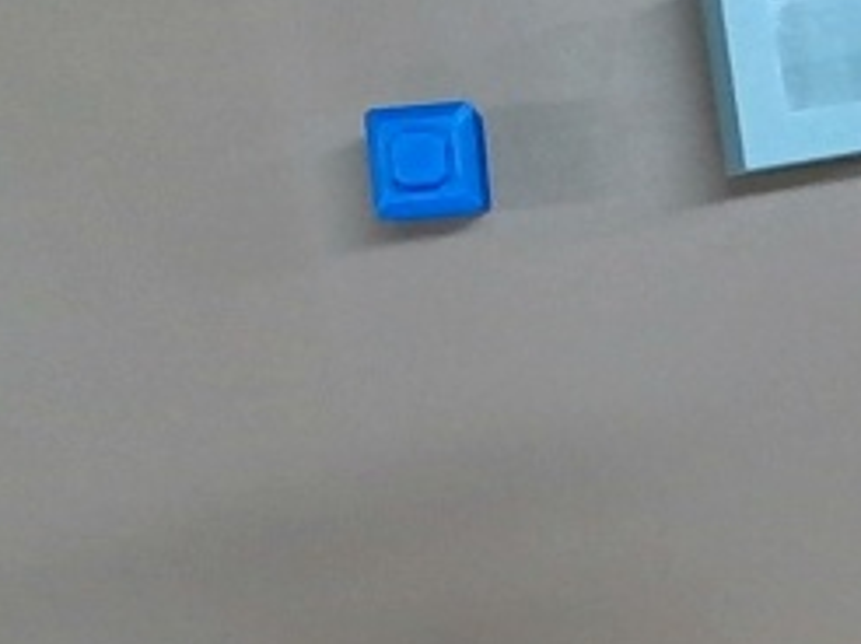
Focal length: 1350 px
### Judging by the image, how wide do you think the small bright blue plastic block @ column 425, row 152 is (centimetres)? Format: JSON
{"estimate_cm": 4.8}

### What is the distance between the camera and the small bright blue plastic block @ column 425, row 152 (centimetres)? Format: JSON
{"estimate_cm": 55.3}

